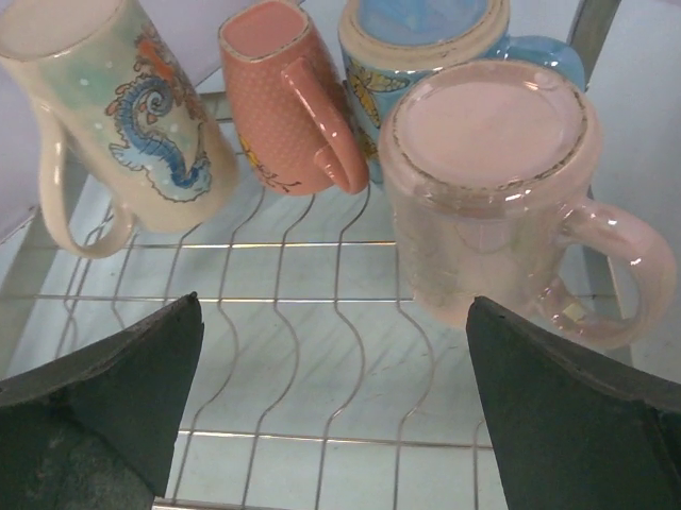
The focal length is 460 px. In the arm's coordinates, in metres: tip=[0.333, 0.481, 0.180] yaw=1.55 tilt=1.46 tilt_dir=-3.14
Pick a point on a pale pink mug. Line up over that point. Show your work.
Pale pink mug: at (491, 203)
Spot straight below the gripper: (374, 399)
Gap right in the image ~ 0.056 m
Gap up in the image ~ 0.038 m
Image right, in the arm's axes = (cos(yaw), sin(yaw)) = (cos(1.55), sin(1.55)) = (0.021, 1.000)
Image up, in the arm's axes = (-sin(yaw), cos(yaw)) = (-1.000, 0.021)
Move = gap right * image right + gap up * image up = 0.056 * (0.021, 1.000) + 0.038 * (-1.000, 0.021) = (-0.037, 0.057) m
Goal = tip + move = (0.333, 0.481) + (-0.037, 0.057) = (0.296, 0.538) m
Length of the move = sqrt((-0.037)**2 + 0.057**2) = 0.068 m
Lined up before moving (within 0.02 m)? 0.068 >= 0.02, so no
